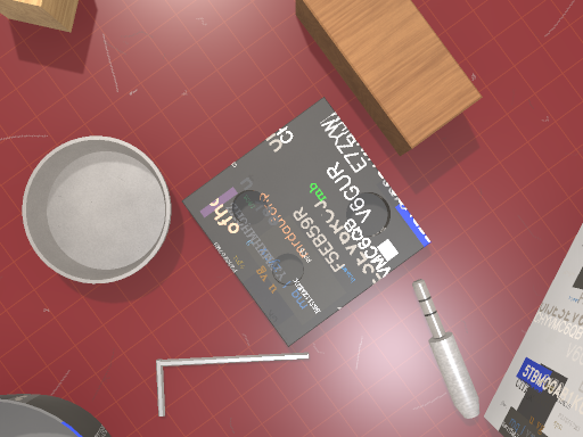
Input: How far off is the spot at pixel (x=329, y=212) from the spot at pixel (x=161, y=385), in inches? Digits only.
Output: 4.7
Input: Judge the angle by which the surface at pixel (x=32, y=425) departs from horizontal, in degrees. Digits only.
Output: 0
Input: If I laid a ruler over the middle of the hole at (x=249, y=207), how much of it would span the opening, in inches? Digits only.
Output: 0.7
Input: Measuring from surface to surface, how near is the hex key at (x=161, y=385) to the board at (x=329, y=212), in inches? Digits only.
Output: 0.2
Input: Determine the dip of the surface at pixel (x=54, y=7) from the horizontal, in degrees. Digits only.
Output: 90
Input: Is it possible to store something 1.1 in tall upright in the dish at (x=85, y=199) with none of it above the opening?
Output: no
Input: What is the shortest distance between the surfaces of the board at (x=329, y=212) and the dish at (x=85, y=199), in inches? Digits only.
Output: 0.2
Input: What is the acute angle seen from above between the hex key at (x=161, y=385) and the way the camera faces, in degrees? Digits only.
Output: 88
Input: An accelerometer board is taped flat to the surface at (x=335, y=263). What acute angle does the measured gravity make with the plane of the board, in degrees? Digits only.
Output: 90
